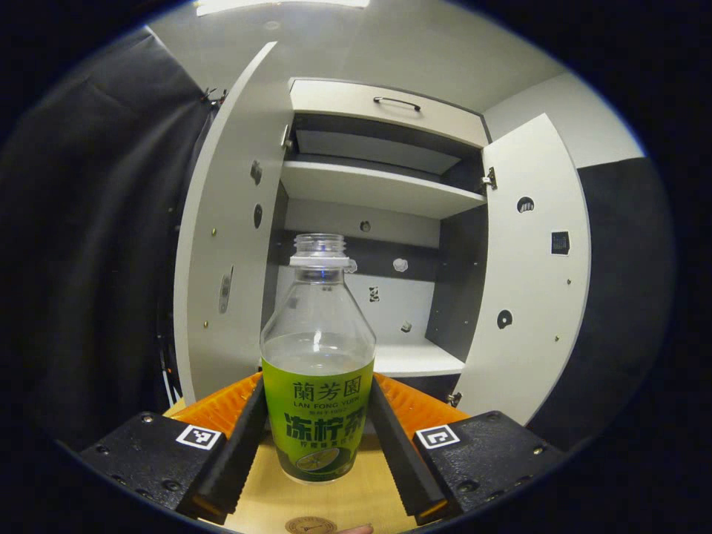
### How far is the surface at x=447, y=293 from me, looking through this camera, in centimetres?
62.8

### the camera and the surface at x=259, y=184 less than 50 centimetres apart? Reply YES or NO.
YES

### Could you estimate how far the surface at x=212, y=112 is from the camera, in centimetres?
65.6

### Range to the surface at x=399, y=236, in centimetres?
69.7

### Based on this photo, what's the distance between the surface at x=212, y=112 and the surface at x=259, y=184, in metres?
0.836

